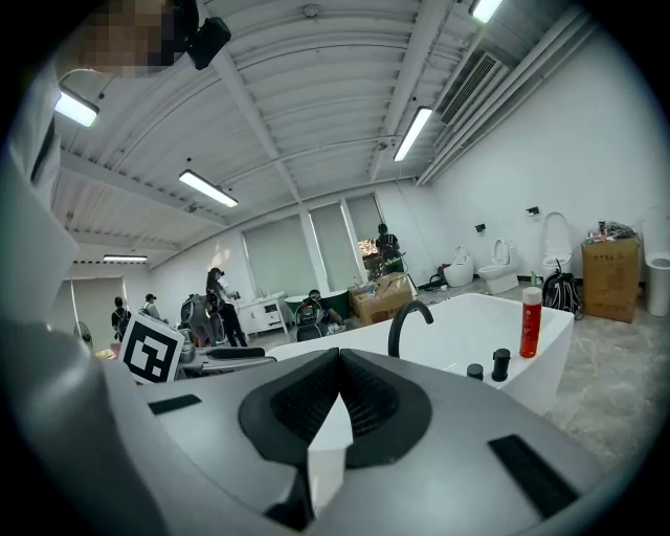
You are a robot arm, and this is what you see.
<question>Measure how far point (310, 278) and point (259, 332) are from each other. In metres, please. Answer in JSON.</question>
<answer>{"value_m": 1.72}</answer>
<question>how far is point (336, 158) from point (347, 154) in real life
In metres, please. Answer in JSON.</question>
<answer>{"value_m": 0.20}</answer>
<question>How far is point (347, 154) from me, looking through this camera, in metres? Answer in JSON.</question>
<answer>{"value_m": 2.40}</answer>
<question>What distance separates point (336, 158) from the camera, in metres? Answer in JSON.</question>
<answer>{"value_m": 2.45}</answer>
